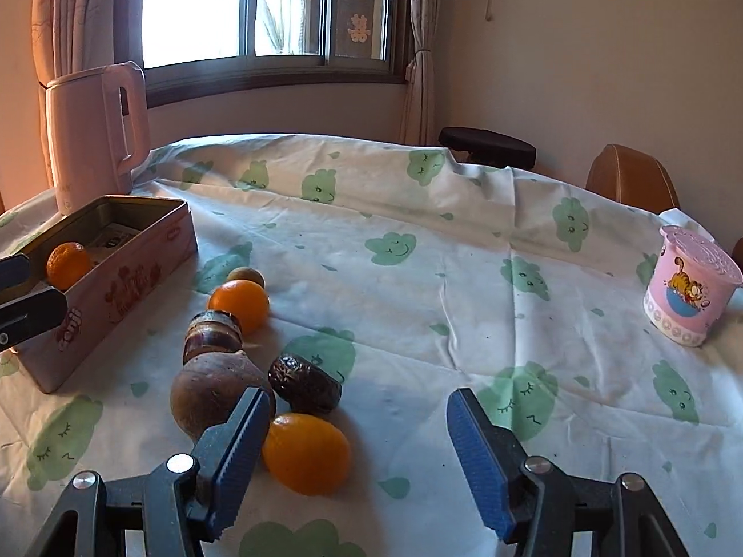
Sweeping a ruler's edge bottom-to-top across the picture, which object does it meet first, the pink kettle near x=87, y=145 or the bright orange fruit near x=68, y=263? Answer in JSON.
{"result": "the bright orange fruit"}

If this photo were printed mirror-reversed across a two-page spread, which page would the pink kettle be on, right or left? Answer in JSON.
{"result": "right"}

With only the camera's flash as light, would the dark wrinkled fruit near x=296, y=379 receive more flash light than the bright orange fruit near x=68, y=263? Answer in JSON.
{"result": "yes"}

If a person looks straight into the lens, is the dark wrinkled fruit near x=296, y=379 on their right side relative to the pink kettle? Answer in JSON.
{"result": "no"}

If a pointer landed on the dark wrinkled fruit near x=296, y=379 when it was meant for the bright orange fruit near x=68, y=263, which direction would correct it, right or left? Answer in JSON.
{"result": "left"}

